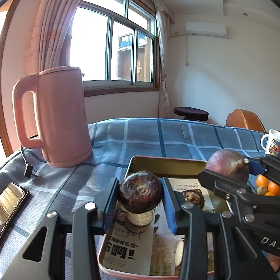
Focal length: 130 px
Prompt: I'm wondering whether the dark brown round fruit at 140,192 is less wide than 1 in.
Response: nope

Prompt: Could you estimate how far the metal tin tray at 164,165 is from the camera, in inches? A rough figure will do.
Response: I'd estimate 10 in.

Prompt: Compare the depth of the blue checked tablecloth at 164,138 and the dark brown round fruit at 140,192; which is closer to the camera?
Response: the dark brown round fruit

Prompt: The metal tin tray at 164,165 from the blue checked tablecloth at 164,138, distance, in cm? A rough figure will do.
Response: 15 cm or so.

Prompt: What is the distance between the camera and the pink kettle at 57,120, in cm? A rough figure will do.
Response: Around 24 cm.

